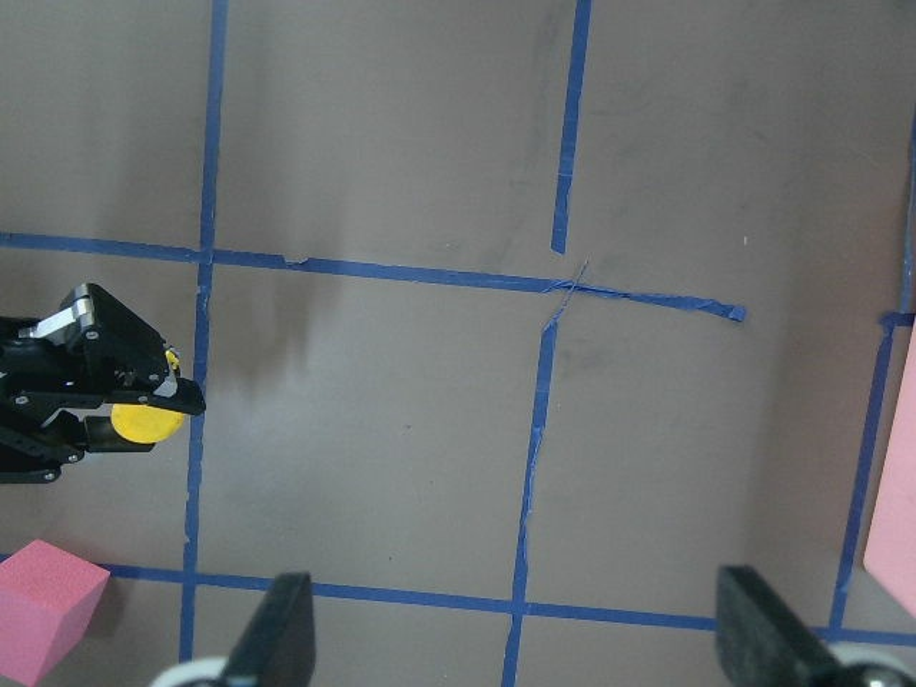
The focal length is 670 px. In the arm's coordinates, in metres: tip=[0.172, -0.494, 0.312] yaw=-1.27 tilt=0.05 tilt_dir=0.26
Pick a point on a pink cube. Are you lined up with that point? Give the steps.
Pink cube: at (49, 587)
Going straight down, the gripper lands at: (481, 403)
Offset right in the picture ≈ -0.295 m
Offset up in the picture ≈ -0.114 m
Picture right, in the arm's axes = (cos(yaw), sin(yaw)) = (cos(-1.27), sin(-1.27)) = (0.296, -0.955)
Picture up, in the arm's axes = (-sin(yaw), cos(yaw)) = (0.955, 0.296)
Move = offset right × picture right + offset up × picture up = -0.295 × (0.296, -0.955) + (-0.114) × (0.955, 0.296) = (-0.196, 0.248) m
New position = tip + move = (0.172, -0.494) + (-0.196, 0.248) = (-0.024, -0.246) m
Length of the move = √((-0.196)² + 0.248²) = 0.316 m
Lined up (within 0.02 m)? 0.316 ≥ 0.02, so no
